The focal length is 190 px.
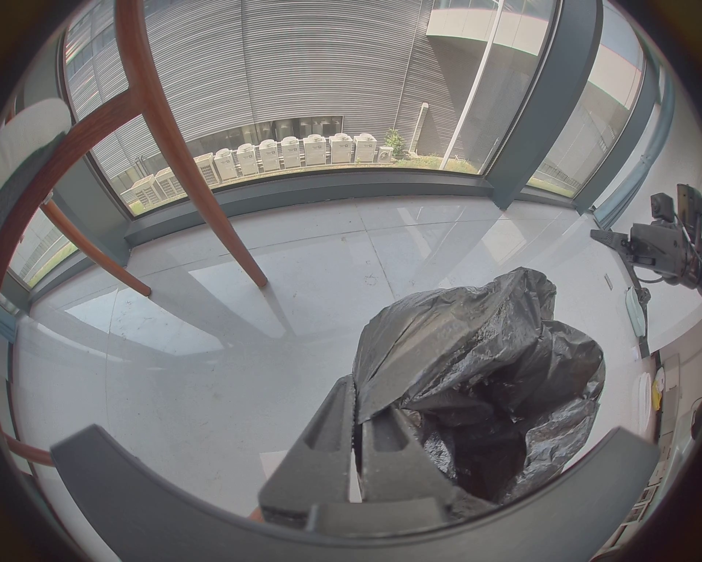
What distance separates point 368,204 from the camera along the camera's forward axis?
561mm

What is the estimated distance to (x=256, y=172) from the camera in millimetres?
485

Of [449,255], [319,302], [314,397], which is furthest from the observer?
[449,255]

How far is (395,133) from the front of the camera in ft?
1.625

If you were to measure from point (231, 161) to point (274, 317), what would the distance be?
458 mm

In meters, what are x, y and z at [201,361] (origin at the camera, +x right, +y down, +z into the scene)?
(-0.297, 0.160, 0.301)

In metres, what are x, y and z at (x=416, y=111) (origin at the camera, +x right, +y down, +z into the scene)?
(0.201, -0.513, 0.437)

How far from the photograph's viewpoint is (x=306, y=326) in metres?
0.363

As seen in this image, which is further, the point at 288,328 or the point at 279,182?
the point at 279,182

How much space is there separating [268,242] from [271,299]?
16.1cm

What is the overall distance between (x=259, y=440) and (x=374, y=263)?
1.437ft

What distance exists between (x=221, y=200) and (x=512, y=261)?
92.9cm

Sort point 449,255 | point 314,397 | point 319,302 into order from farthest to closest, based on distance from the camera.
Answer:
point 449,255 > point 319,302 > point 314,397

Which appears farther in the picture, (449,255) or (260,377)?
(449,255)

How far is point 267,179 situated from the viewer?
50.0 cm

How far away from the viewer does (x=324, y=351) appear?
34.4 cm

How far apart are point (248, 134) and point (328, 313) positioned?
0.505m

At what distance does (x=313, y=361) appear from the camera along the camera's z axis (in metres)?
0.333

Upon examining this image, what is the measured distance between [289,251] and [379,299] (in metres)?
0.241

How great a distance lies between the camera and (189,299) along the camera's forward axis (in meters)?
0.357

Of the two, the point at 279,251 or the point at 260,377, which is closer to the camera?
the point at 260,377

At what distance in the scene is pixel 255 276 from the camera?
346mm

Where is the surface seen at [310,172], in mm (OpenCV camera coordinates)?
(-122, -333, 531)
